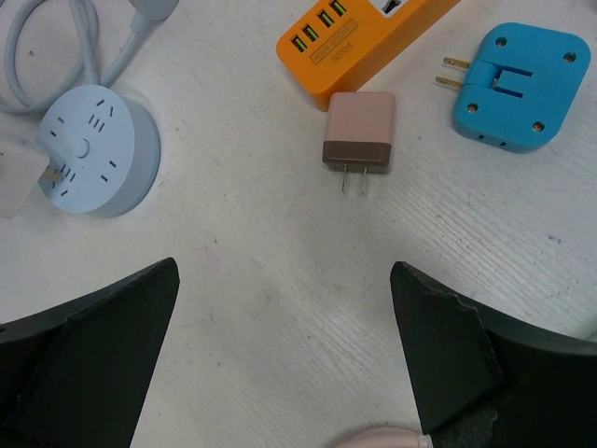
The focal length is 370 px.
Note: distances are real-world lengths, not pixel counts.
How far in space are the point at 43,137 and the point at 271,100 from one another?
0.621ft

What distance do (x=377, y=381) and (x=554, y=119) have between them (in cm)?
18.3

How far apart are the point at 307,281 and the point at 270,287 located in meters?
0.027

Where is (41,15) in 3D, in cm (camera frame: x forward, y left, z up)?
(34.1, 24.2, 20.2)

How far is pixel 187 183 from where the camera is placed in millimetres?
281

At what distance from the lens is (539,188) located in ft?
0.690

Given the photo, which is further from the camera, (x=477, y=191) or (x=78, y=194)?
(x=78, y=194)

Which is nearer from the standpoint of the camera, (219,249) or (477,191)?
(477,191)

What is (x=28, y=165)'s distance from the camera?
252 mm

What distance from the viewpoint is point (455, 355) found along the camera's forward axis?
90mm

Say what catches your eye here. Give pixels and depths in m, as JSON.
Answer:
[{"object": "hub", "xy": [93, 149], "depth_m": 0.275}, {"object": "small pink-brown plug", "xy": [360, 131], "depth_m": 0.217}]

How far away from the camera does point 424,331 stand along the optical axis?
11.1 centimetres

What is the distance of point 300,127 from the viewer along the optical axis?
256 mm

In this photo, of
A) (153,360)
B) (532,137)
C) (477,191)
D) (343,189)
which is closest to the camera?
(153,360)

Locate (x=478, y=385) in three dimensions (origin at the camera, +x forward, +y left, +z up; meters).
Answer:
(0.078, -0.039, -0.034)

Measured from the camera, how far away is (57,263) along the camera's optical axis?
1.040ft

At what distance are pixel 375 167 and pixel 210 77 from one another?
0.499 feet

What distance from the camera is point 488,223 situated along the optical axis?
0.713ft
